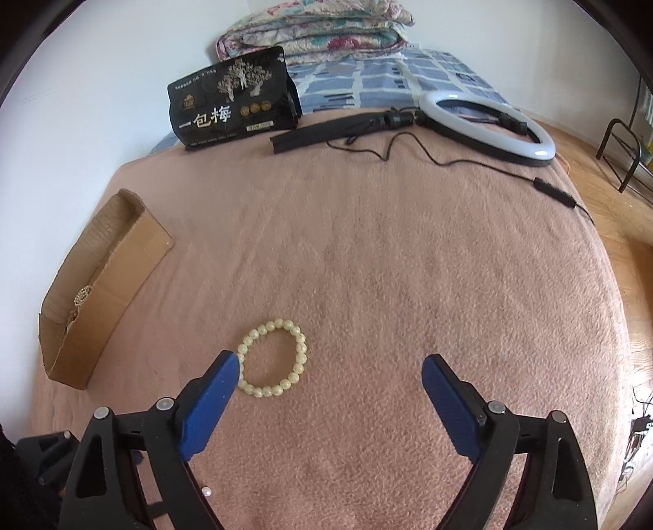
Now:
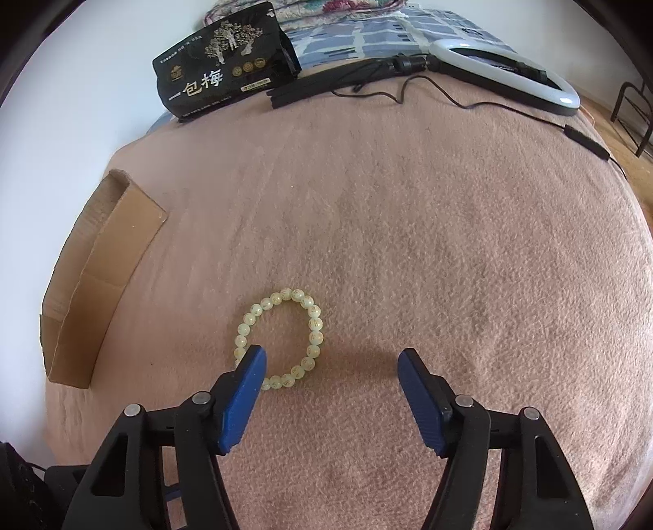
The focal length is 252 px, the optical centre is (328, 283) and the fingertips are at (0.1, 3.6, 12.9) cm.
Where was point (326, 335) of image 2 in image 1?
[309, 357]
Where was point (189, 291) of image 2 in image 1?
[194, 313]
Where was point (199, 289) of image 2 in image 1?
[204, 312]
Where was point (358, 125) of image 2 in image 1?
[347, 181]
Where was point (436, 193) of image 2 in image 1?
[404, 247]
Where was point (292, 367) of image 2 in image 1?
[280, 380]
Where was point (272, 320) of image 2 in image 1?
[266, 343]
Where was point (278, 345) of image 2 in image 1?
[271, 362]
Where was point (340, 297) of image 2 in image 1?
[321, 328]
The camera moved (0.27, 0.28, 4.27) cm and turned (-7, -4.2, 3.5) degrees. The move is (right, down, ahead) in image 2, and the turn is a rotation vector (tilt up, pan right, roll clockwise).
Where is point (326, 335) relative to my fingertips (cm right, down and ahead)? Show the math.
Same point in image 1: (309, 357)
Lens distortion: too large to triangulate
Depth by eye ≈ 14.0 cm
Right of the camera = (x - centre x) × depth / focal length = (326 - 328) × 14.0 / 252 = -0.1 cm
Down from the camera = (y - centre y) × depth / focal length = (335 - 283) × 14.0 / 252 = 2.9 cm
From the fingertips = (right, down, depth) - fingertips = (-0.1, 2.9, 14.0) - (0.1, 3.6, 12.9) = (-0.2, -0.7, 1.1) cm
Would closing now pinch that exact spot? maybe
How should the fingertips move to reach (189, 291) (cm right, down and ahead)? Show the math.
Same point in image 1: (194, 313)
Lens distortion: significant, but it mostly cancels in the depth
Corrected for the turn = (194, 313) rotated by (7, 4.2, -3.5) degrees = (219, 289)
Parallax in x = 219 - 189 = 30 px
Pixels from centre = 219 - 328 = -109 px
Depth = (focal length × move right - pixels from centre × move ahead) / parallax = (252 × 0.27 - (-109) × 4.27) / 30 = (68.04 - (-465.43)) / 30 = 533.47 / 30 = 17.8 cm
Right of the camera ≈ -11.0 cm
Down from the camera ≈ 0.6 cm
From the fingertips = (right, down, depth) - fingertips = (-11.0, 0.6, 17.8) - (0.1, 3.6, 12.9) = (-11.1, -3.0, 4.9) cm
Would closing now pinch that exact spot? no
